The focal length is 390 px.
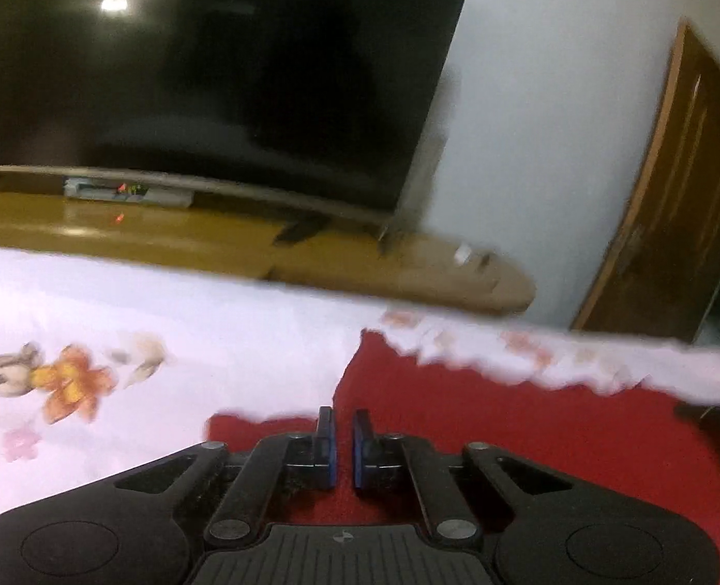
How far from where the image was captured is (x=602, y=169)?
3.913 ft

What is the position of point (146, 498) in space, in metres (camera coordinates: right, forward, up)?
(-0.042, 0.059, -0.040)

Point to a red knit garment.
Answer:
[525,433]

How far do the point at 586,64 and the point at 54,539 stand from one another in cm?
150.7

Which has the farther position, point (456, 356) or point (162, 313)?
point (456, 356)

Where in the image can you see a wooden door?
(680, 200)

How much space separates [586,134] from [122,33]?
1369 millimetres

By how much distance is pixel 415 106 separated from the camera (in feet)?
2.250

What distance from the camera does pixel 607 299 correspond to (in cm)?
131.2

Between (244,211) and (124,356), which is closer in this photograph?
(124,356)

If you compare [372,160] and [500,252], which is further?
[500,252]

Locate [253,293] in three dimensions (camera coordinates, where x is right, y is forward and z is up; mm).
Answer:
(-81, 287, 0)

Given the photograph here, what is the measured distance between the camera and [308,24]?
1.840 feet

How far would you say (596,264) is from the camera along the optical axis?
138.4cm

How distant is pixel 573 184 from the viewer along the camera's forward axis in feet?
3.925

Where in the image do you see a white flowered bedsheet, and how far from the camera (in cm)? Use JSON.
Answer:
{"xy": [137, 330], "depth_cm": 20.1}

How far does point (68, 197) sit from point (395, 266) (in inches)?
25.81

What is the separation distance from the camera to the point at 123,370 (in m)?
0.169

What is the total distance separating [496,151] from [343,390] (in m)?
1.084

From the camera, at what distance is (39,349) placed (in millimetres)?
152
